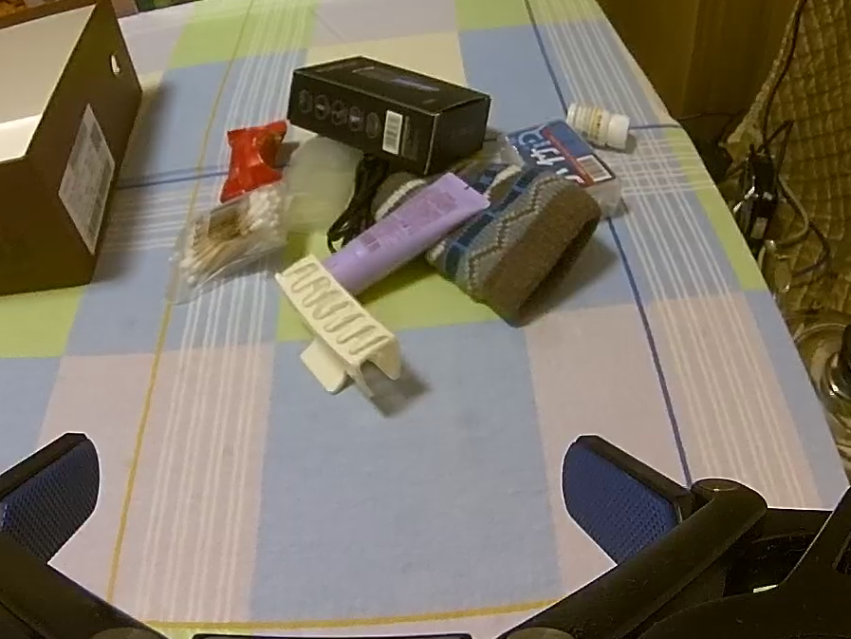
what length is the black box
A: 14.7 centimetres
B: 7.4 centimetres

A

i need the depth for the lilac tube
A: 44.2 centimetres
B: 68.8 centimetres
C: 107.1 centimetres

A

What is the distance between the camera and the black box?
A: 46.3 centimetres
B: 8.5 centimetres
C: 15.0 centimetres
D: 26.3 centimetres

A

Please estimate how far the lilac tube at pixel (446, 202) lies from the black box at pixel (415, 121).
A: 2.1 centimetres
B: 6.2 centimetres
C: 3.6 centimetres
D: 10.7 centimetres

B

